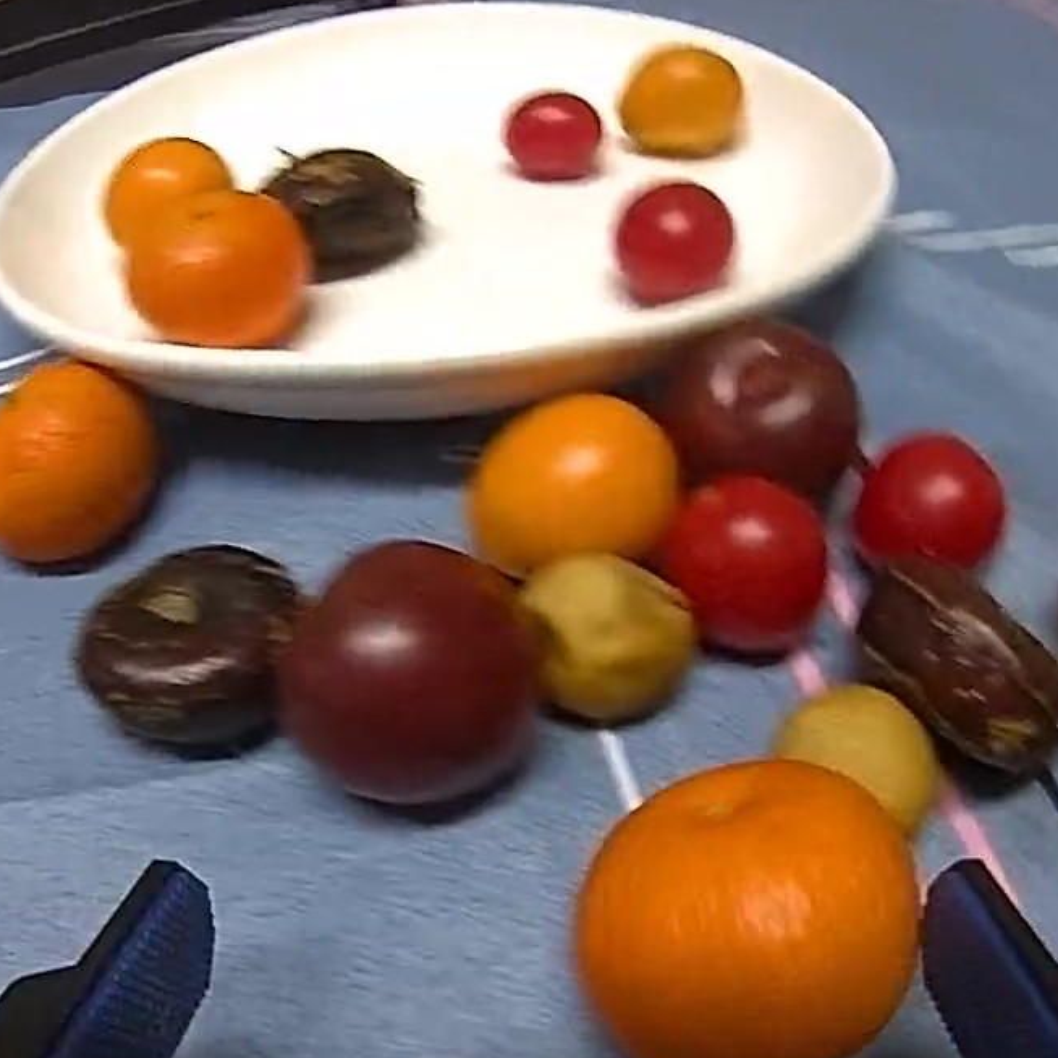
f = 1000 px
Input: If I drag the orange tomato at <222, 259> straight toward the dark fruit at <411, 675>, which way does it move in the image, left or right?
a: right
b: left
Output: a
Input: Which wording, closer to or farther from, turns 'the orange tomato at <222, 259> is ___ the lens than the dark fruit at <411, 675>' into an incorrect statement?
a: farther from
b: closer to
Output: b
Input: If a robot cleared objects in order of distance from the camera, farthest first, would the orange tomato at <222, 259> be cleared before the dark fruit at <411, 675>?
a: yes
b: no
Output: a
